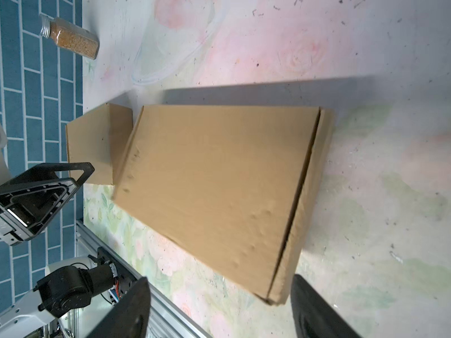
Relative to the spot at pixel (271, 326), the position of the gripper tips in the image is higher.
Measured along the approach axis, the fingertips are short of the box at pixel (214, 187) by 12 cm.
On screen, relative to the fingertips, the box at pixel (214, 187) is higher.
